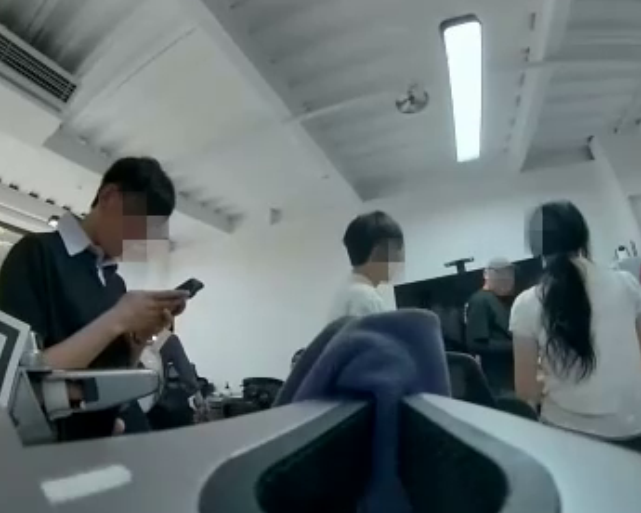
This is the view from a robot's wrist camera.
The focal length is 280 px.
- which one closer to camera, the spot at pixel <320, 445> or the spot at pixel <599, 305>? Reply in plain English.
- Of the spot at pixel <320, 445> and the spot at pixel <599, 305>, nearest the camera position is the spot at pixel <320, 445>.
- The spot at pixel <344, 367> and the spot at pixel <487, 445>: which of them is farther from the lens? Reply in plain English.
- Comparing the spot at pixel <344, 367> with the spot at pixel <487, 445>, the object at greater depth is the spot at pixel <344, 367>.
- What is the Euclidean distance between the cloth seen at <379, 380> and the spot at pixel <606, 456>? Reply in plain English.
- The distance of the cloth seen at <379, 380> from the spot at pixel <606, 456> is about 77 millimetres.
